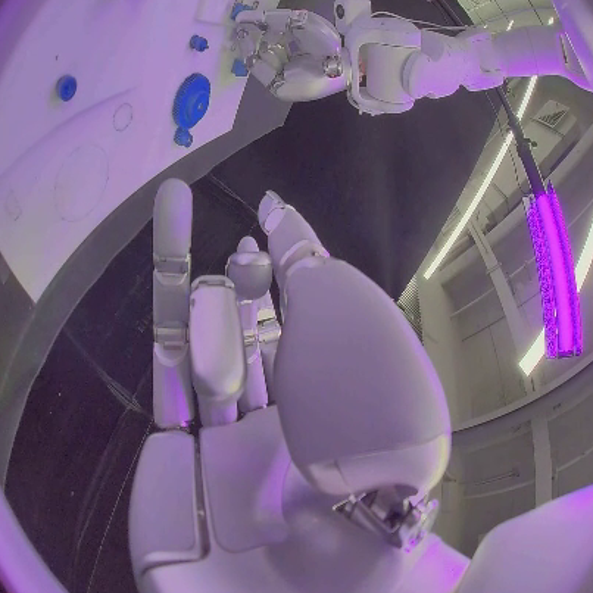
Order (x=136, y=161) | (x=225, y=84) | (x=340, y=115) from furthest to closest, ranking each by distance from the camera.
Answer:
1. (x=340, y=115)
2. (x=225, y=84)
3. (x=136, y=161)

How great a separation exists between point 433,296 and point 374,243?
160.8 cm

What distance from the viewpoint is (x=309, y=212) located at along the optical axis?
3.338 feet

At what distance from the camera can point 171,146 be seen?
206mm

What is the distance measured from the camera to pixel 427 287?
6.752 feet

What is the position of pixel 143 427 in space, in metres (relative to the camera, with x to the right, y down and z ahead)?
(-0.501, 0.348, 0.487)

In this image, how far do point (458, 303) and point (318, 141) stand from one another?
2.684m

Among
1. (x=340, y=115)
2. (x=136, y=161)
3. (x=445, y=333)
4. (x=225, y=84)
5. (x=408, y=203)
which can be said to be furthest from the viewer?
(x=445, y=333)

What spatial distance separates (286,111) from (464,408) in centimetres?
299.0

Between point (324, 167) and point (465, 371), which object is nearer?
point (324, 167)

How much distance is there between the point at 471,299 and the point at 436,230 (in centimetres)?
189.3

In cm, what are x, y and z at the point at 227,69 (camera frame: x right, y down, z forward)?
(-10.3, -26.0, 20.3)

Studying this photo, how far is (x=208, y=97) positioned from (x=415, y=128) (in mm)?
1028

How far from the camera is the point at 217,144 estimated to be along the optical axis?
32.6 cm

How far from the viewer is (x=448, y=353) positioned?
1.906 m

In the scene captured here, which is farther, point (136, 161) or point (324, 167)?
point (324, 167)

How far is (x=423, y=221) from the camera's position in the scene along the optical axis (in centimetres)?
99.6

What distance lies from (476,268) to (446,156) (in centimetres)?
214.1

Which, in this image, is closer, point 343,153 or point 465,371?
point 343,153

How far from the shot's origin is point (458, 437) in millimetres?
1351

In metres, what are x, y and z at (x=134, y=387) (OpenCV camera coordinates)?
(-0.533, 0.246, 0.505)

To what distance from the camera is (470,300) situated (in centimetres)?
208.9

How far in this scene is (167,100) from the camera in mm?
149
